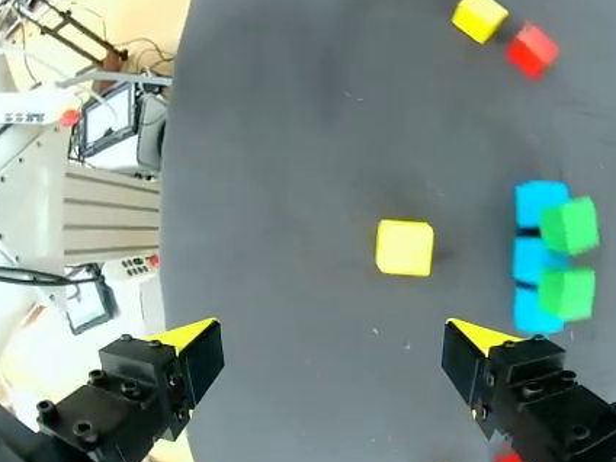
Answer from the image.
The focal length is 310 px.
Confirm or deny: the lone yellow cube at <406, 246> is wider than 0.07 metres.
no

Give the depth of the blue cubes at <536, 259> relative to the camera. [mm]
179 millimetres

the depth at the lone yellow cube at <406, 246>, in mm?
179 millimetres

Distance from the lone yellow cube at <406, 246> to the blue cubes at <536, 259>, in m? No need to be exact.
0.10 metres

